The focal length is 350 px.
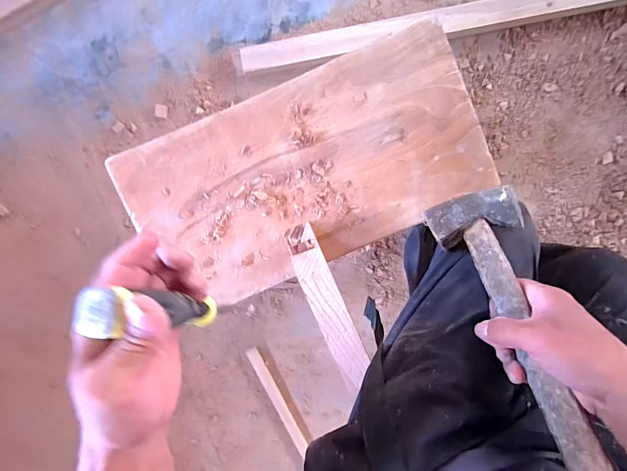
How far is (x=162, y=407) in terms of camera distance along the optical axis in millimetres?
251

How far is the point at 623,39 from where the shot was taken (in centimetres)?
86.5

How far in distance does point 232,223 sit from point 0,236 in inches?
40.23

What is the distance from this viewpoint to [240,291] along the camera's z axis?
473 millimetres

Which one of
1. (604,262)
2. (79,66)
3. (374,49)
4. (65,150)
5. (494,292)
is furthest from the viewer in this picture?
(65,150)

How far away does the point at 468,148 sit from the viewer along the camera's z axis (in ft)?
1.45

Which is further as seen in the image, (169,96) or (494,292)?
(169,96)

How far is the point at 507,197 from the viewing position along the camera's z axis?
15.15 inches

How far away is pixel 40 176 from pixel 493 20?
125.5cm

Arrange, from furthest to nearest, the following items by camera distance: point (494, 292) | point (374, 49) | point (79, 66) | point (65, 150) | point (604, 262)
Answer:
point (65, 150) > point (79, 66) > point (604, 262) > point (374, 49) > point (494, 292)

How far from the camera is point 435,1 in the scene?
0.88 metres

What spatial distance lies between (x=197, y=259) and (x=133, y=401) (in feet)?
0.84

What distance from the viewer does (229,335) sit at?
1004mm

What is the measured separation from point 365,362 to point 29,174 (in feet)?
3.59

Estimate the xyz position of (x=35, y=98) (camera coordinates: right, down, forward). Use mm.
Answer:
(-699, -344, 890)

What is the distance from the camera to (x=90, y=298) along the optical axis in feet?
0.74

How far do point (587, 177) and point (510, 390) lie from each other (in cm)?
79.6

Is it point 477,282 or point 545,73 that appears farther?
point 545,73

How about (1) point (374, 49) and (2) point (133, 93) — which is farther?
(2) point (133, 93)

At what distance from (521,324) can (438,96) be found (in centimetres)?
27.8

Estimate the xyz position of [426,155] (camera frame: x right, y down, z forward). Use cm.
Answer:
(14.3, -10.1, 44.9)

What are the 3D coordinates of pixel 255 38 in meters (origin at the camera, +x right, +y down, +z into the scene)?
(-0.144, -0.492, 0.888)

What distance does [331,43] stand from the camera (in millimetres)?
839
